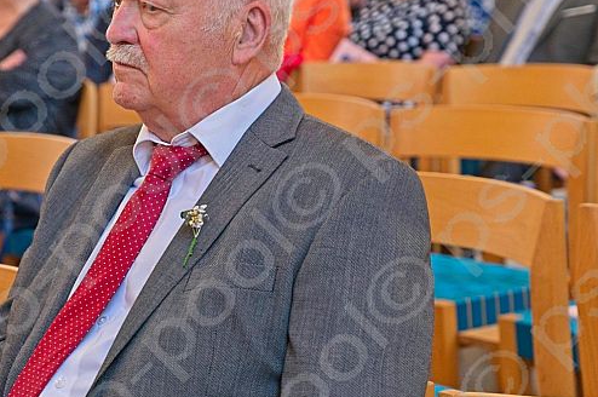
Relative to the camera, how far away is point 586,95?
3.18 metres

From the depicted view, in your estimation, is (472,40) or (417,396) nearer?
(417,396)

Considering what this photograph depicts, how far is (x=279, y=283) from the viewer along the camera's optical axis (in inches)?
54.4

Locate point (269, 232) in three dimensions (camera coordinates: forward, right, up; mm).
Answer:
(1412, -34, -39)

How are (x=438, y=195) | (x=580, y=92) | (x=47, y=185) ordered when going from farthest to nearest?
(x=580, y=92)
(x=438, y=195)
(x=47, y=185)

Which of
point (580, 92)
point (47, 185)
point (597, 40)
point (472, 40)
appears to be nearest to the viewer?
point (47, 185)

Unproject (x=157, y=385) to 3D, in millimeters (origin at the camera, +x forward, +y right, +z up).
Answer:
(1380, -157, -209)

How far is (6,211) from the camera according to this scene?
315 centimetres

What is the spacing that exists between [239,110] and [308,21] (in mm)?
3035

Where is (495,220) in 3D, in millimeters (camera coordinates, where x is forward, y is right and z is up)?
(1974, 310, -35)

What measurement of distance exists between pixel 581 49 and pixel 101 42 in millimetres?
1588

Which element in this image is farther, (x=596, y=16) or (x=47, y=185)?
(x=596, y=16)

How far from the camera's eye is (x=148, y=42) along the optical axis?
153 cm

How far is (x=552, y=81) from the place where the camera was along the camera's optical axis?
3.27 meters

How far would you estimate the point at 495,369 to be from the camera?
92.3 inches

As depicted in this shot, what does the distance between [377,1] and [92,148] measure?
10.1ft

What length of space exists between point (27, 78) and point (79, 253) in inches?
71.3

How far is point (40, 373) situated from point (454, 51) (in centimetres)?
314

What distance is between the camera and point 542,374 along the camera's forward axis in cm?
191

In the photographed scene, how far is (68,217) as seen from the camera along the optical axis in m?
1.65

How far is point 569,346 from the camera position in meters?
1.88

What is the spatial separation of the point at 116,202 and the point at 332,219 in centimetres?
35

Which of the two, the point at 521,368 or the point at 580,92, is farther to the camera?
the point at 580,92
